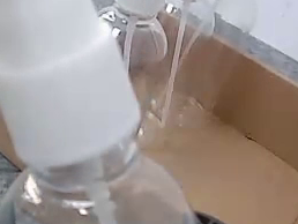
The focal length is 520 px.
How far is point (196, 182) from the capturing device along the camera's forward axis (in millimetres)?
316

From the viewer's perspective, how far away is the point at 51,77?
3.12 inches

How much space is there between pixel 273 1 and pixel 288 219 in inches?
8.74

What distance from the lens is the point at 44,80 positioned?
0.079m

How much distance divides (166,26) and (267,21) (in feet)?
0.725

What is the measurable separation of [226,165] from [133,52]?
121 mm

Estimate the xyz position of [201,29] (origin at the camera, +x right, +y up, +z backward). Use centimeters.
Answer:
(3.0, 4.8, -30.7)

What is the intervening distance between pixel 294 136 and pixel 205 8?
106 mm

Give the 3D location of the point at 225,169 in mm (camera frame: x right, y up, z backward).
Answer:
(48, -36, -334)

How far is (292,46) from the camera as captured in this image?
0.476m

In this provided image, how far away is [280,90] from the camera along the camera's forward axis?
1.100ft

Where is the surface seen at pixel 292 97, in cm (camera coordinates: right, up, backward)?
(8.8, 0.9, -33.2)

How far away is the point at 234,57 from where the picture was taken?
0.345 m

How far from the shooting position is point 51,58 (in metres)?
0.078

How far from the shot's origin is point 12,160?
0.280 m

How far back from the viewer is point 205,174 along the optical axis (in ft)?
1.062
